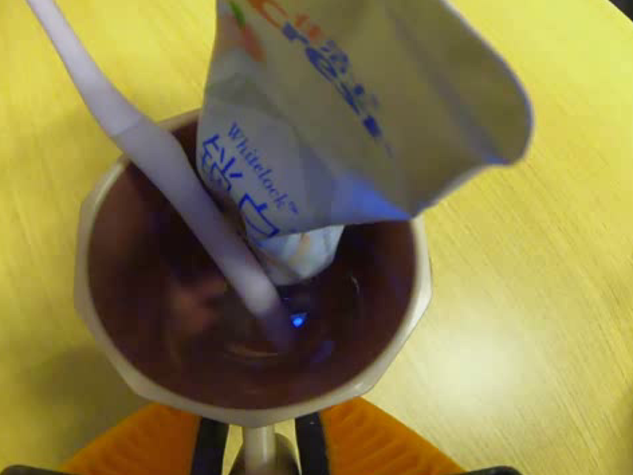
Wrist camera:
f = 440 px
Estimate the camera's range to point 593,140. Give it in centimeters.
It's 23.2 centimeters away.

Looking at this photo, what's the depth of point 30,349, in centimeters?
Close to 15.9 centimeters.

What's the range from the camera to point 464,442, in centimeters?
Estimated at 17.3 centimeters.

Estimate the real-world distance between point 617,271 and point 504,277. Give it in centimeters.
My estimate is 8.6 centimeters.

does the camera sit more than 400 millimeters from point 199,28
No.

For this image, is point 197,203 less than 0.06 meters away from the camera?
No.

